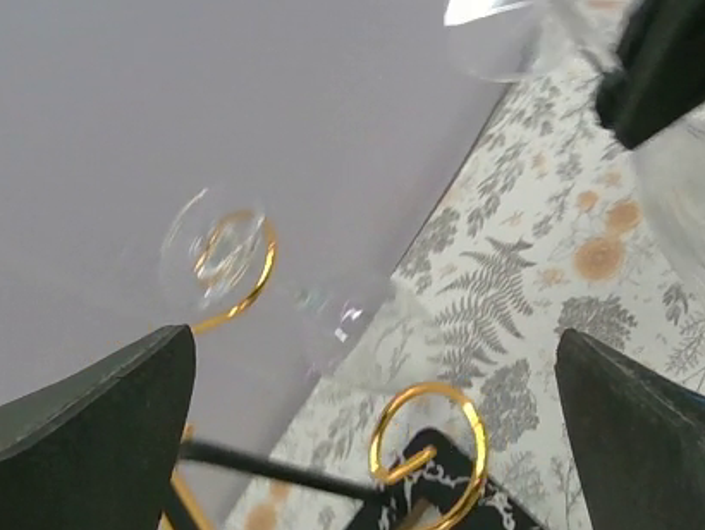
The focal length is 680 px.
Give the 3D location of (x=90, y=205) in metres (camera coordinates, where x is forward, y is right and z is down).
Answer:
(0.490, -0.187, -0.043)

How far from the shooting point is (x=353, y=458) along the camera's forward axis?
0.599 m

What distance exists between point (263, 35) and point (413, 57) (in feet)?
0.511

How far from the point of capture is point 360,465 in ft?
1.939

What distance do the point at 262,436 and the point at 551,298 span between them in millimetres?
309

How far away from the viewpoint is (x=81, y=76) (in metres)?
0.456

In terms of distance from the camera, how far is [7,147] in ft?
1.458

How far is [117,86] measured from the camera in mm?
472

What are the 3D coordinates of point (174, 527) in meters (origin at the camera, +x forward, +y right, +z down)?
(0.301, -0.079, 0.116)

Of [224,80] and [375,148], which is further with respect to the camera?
[375,148]

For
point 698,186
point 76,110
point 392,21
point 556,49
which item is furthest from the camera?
point 392,21

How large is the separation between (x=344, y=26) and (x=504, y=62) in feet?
1.314

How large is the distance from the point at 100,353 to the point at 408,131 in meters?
0.335

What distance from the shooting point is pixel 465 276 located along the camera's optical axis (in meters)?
0.612

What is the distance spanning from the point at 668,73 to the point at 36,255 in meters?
0.428

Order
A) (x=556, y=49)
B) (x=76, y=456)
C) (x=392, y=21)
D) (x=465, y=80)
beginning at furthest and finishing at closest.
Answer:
(x=465, y=80)
(x=392, y=21)
(x=556, y=49)
(x=76, y=456)

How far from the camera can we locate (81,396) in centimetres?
10.2

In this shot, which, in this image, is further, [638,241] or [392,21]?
[392,21]

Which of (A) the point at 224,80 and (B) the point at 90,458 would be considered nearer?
(B) the point at 90,458

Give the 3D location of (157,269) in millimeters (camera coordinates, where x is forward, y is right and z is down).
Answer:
(538, -153, 3)

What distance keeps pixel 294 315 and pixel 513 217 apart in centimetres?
22.1

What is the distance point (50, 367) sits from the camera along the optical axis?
51.4cm

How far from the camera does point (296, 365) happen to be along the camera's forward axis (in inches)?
26.01
